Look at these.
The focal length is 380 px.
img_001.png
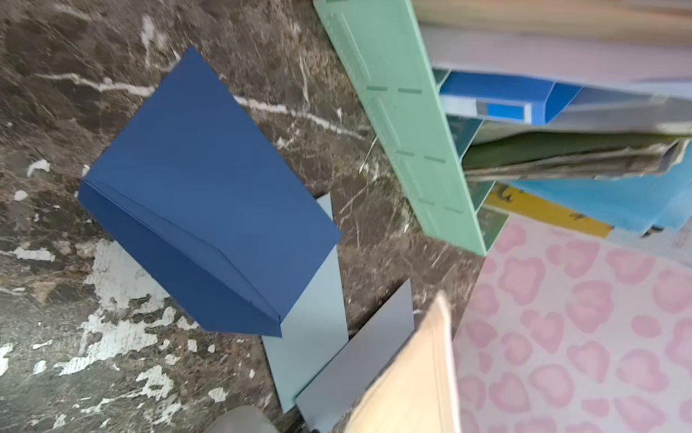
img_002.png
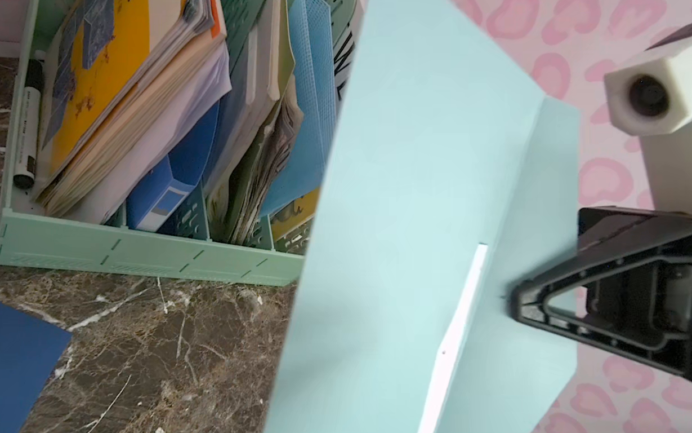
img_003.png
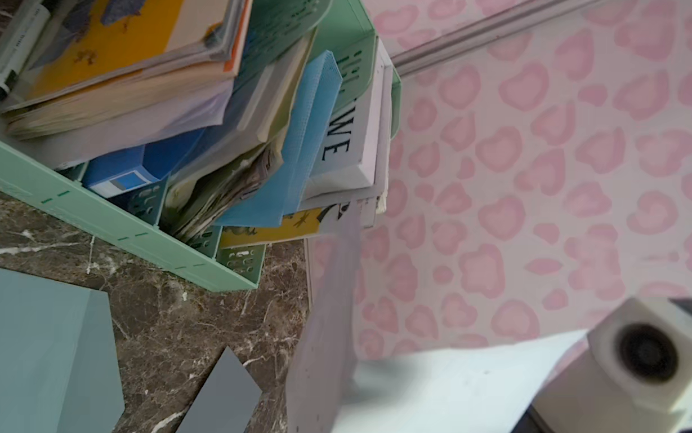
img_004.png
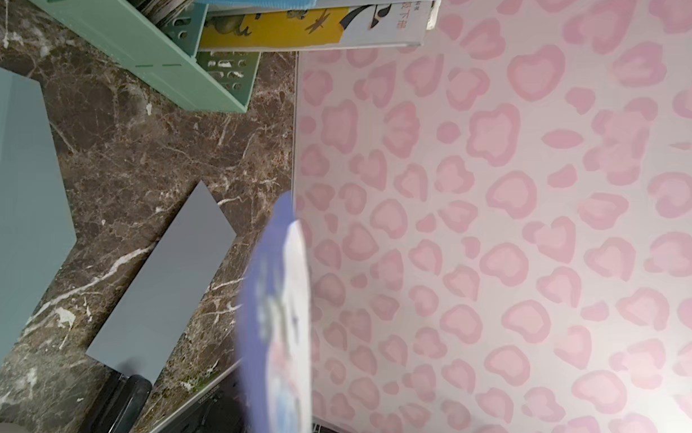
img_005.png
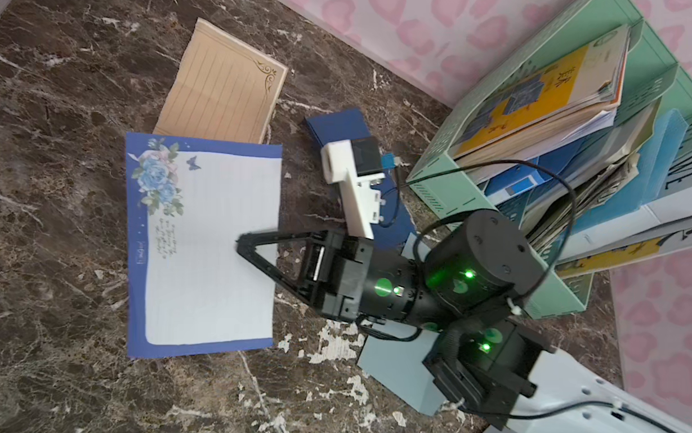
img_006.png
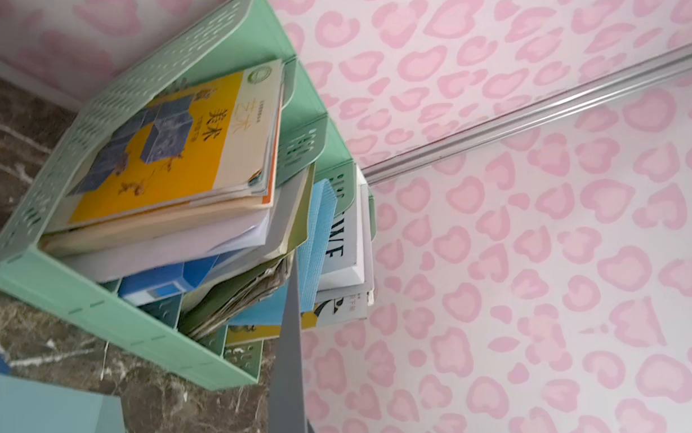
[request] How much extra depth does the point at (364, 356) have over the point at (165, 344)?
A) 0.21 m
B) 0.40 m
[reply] B) 0.40 m
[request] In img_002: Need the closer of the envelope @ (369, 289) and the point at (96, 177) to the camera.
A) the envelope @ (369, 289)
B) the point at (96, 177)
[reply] A) the envelope @ (369, 289)
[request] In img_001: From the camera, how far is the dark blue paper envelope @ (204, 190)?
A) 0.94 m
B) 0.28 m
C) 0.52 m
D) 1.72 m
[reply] B) 0.28 m
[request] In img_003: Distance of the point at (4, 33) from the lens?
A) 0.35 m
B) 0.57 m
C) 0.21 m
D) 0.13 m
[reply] A) 0.35 m
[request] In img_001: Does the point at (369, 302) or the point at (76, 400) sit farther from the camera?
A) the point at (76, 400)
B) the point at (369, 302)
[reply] B) the point at (369, 302)
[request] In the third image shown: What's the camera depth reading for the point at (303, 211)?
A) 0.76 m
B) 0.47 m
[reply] B) 0.47 m
